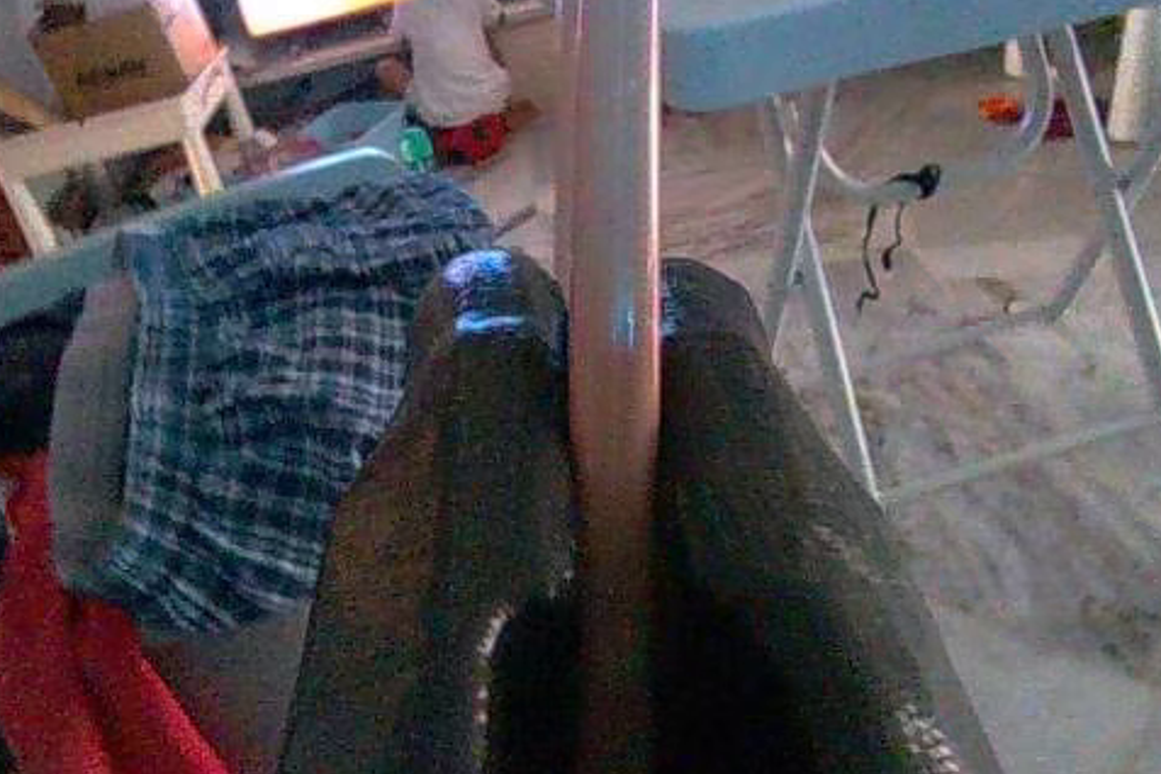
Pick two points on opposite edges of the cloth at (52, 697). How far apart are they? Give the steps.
Real size ≈ 6.9 cm
Endpoints: (0, 729), (140, 645)
Size in pixels = √((140 − 0)² + (729 − 645)²) = 163 px
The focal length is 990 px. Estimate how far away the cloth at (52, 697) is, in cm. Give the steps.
Depth = focal length × real size / size in pixels = 990 × 6.9 / 163 = 41.9 cm
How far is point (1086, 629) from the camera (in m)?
0.95
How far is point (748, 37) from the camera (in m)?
0.46
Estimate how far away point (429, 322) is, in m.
0.08
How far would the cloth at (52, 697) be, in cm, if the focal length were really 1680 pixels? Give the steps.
Depth = focal length × real size / size in pixels = 1680 × 6.9 / 163 = 71.1 cm
